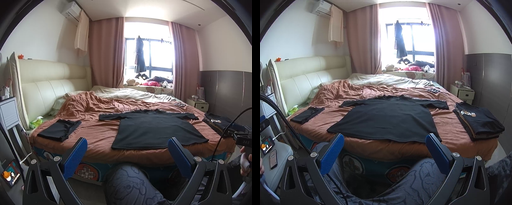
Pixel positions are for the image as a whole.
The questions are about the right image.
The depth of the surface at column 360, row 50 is one hundred eighty-five centimetres.
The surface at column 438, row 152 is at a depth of nine centimetres.
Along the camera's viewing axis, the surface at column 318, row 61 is one hundred six centimetres out.
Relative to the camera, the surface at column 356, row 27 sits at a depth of one hundred sixty-seven centimetres.
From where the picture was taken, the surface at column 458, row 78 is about one hundred fifty-six centimetres away.
